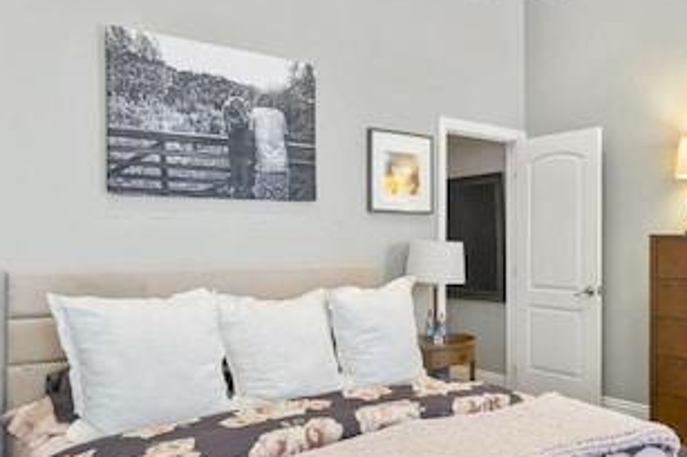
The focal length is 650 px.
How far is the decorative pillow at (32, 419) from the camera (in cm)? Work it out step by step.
Endpoints: (2, 418), (70, 425)
Actual span ~ 27.4 cm
Span in pixels = sqrt((70 - 2)**2 + (425 - 418)**2) = 68 px
Distance from the camera = focal length * actual span / span in pixels = 650 * 27.4 / 68 = 261.9 cm
